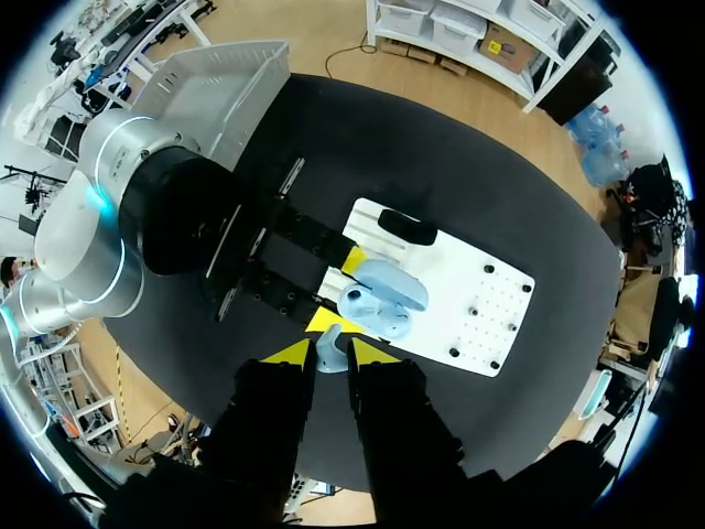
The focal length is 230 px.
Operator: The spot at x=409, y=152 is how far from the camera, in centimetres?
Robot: 29.1 centimetres
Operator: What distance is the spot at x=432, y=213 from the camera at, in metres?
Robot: 0.286 metres
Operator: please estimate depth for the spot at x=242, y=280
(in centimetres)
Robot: 14.9 centimetres
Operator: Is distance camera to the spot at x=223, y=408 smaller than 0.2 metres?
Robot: No
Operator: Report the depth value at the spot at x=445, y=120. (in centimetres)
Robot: 28.7 centimetres
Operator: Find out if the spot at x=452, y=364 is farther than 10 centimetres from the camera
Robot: Yes
